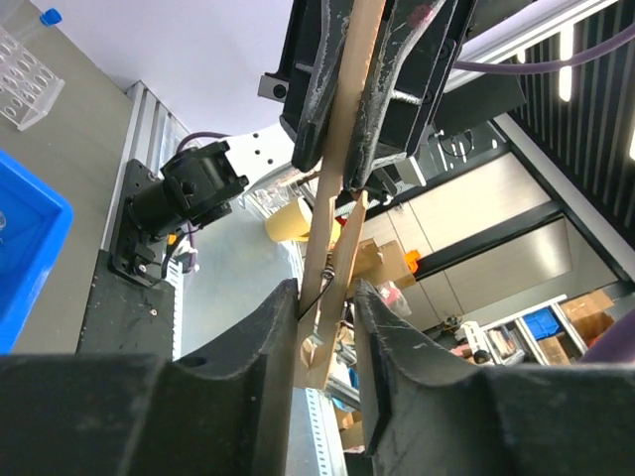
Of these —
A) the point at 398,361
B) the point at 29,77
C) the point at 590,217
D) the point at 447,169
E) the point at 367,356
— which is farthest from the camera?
the point at 447,169

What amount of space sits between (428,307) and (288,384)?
4.438m

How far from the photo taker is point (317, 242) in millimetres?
125

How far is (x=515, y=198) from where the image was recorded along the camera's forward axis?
14.002 feet

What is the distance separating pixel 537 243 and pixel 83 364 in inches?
184.03

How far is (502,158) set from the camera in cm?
447.0

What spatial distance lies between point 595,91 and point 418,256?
224.4 cm

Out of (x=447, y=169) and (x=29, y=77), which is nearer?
(x=29, y=77)

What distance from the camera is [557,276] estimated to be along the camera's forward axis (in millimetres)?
3981

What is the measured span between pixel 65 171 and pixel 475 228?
4.332 m

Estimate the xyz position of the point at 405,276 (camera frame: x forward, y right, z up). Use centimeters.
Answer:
(420.7, 89.6, -40.7)

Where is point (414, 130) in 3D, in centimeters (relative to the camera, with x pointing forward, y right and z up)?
(16.8, 4.0, 4.7)

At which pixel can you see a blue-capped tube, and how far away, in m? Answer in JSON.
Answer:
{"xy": [50, 16], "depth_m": 0.384}

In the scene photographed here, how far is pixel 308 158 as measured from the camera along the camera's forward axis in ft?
0.324

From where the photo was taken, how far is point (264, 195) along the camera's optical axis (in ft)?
3.307

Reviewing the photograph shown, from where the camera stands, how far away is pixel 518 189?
429.2 cm

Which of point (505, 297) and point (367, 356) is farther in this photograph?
point (505, 297)

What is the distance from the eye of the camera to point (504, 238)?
4155mm
